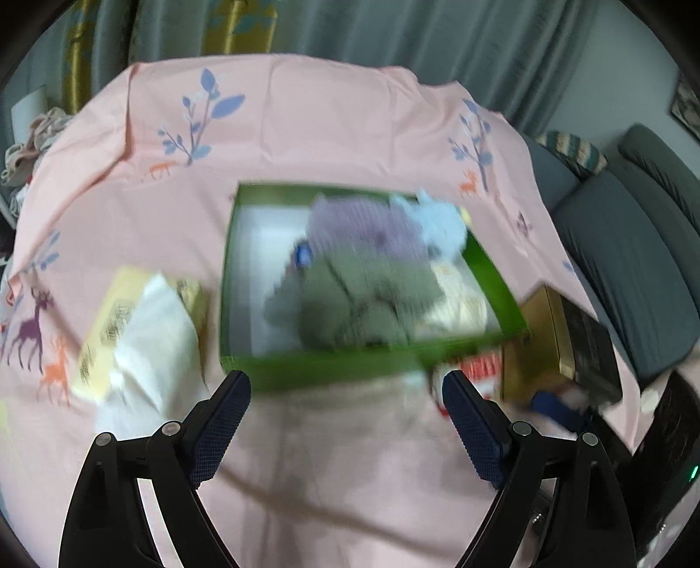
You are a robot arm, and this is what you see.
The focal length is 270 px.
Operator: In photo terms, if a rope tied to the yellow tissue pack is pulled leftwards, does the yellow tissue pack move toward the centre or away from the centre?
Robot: away from the centre
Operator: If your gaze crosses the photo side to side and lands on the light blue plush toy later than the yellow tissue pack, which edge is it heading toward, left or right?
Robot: right
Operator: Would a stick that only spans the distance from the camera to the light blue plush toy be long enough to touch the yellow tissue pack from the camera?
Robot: yes
